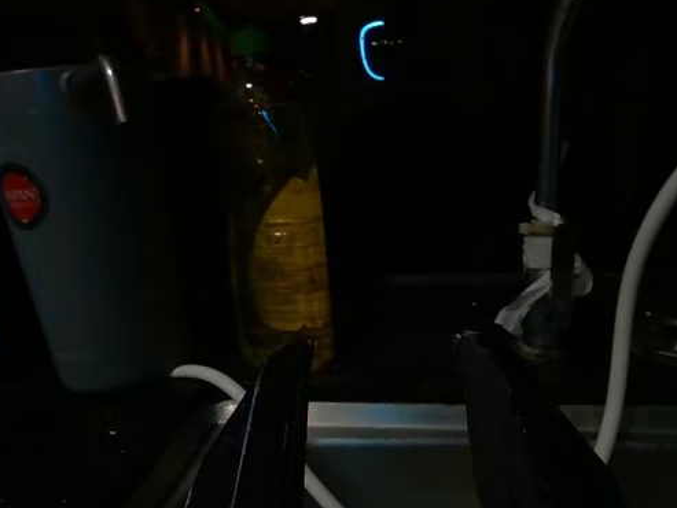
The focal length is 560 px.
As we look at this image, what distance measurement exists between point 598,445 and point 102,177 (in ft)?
1.298

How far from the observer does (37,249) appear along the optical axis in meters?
0.410

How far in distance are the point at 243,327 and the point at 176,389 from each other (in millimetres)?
74

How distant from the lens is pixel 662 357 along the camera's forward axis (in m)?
0.416

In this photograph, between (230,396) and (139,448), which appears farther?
(230,396)

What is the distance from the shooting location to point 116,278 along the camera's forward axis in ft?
1.384

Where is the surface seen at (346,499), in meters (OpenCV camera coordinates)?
(0.006, 0.184, 0.414)

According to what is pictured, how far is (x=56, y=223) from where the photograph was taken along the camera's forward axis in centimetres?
40.1

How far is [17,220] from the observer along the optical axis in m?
0.406

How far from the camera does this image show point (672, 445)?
378 mm

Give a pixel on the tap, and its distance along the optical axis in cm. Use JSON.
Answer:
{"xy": [549, 155], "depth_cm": 39.6}

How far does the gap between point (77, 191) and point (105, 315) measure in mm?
96

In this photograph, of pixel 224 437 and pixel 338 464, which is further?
pixel 338 464

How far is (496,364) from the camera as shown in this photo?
0.292 feet

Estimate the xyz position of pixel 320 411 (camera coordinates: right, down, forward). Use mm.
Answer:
(-14, 122, 430)

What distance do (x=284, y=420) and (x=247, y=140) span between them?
36.4 centimetres

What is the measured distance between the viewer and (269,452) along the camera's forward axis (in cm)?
7.0
